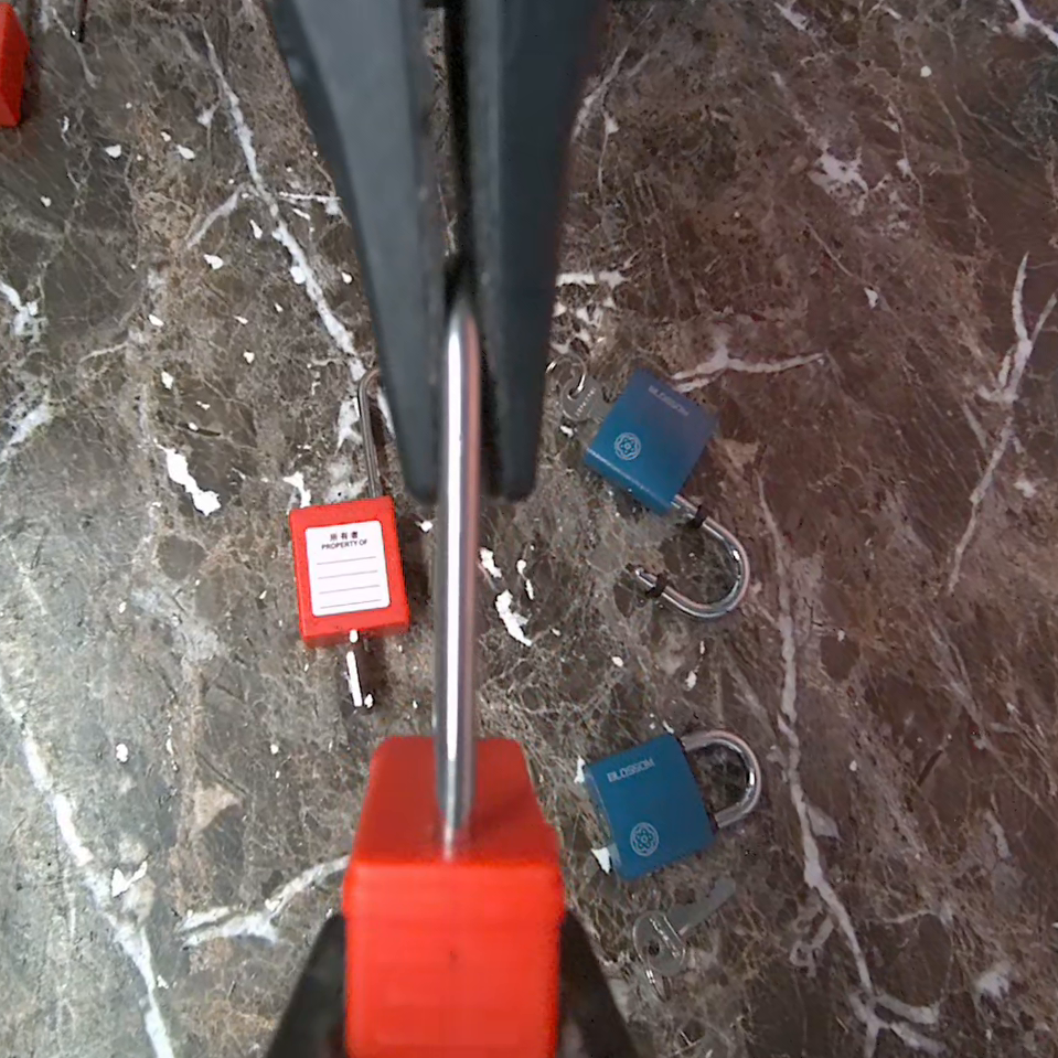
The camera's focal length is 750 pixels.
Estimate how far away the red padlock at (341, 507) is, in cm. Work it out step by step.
Physical span: about 3.7 cm
Opposite edges: (290, 515), (391, 500)
Apparent span = sqrt((391 - 290)^2 + (515 - 500)^2) = 102 px
Distance = focal length * physical span / apparent span = 750 * 3.7 / 102 = 27.2 cm
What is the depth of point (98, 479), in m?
0.290
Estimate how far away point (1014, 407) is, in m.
0.332
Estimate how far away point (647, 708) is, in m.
0.283
